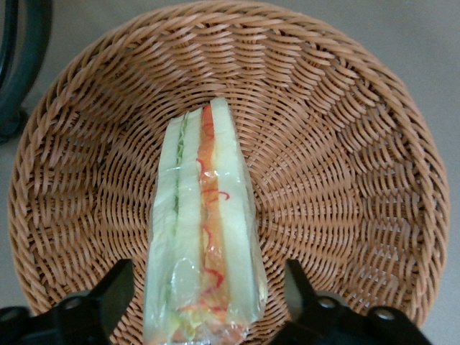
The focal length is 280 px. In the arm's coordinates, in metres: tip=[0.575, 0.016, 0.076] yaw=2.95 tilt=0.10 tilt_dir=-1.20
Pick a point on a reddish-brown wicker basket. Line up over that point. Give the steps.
Reddish-brown wicker basket: pixel (345, 144)
Going straight down, the gripper lands at: (211, 265)
Offset right in the picture ≈ 0.097 m
Offset up in the picture ≈ 0.072 m
Picture right, in the arm's axes = (cos(yaw), sin(yaw)) = (cos(2.95), sin(2.95)) = (-0.982, 0.190)
Picture up, in the arm's axes = (-sin(yaw), cos(yaw)) = (-0.190, -0.982)
Move = offset right · picture right + offset up · picture up = 0.097 · (-0.982, 0.190) + 0.072 · (-0.190, -0.982) = (-0.109, -0.052) m
New position = tip + move = (0.575, 0.016) + (-0.109, -0.052) = (0.466, -0.036) m
Length of the move = √((-0.109)² + (-0.052)²) = 0.121 m
Lined up before moving (within 0.02 m)? 0.121 ≥ 0.02, so no
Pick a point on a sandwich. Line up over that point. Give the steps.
Sandwich: pixel (204, 215)
Going straight down, the gripper lands at: (211, 265)
Offset right in the picture ≈ -0.001 m
Offset up in the picture ≈ 0.035 m
Picture right, in the arm's axes = (cos(yaw), sin(yaw)) = (cos(2.95), sin(2.95)) = (-0.982, 0.190)
Picture up, in the arm's axes = (-sin(yaw), cos(yaw)) = (-0.190, -0.982)
Move = offset right · picture right + offset up · picture up = -0.001 · (-0.982, 0.190) + 0.035 · (-0.190, -0.982) = (-0.006, -0.035) m
New position = tip + move = (0.575, 0.016) + (-0.006, -0.035) = (0.569, -0.019) m
Length of the move = √((-0.006)² + (-0.035)²) = 0.036 m
Lined up before moving (within 0.02 m)? 0.036 ≥ 0.02, so no
